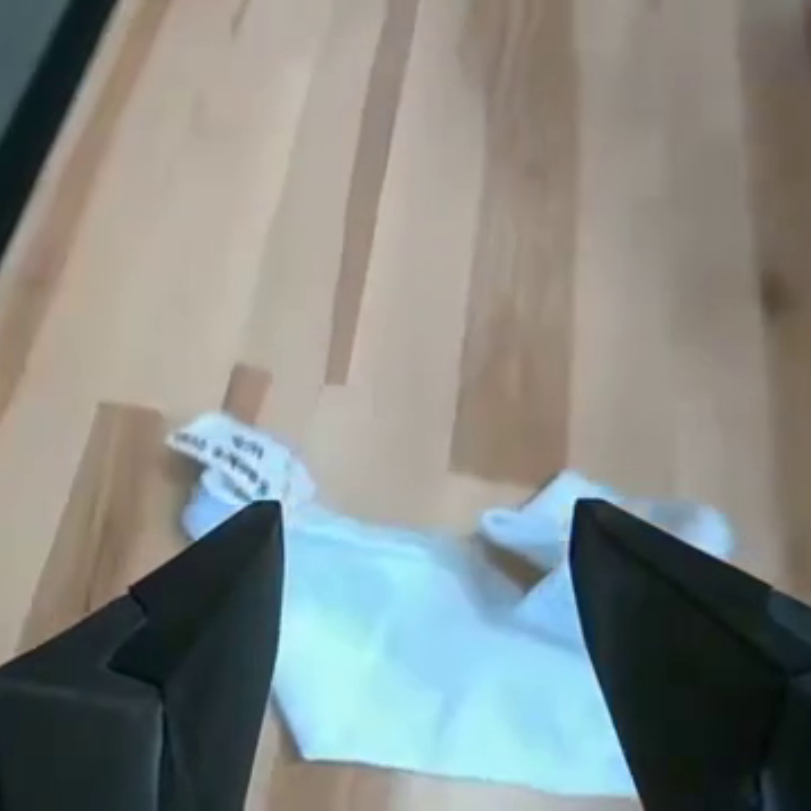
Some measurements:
[request] The white paper tag: nearer than 20 cm to the end effector's fingertips? Write 1 for yes and 0 for no.
[reply] 1
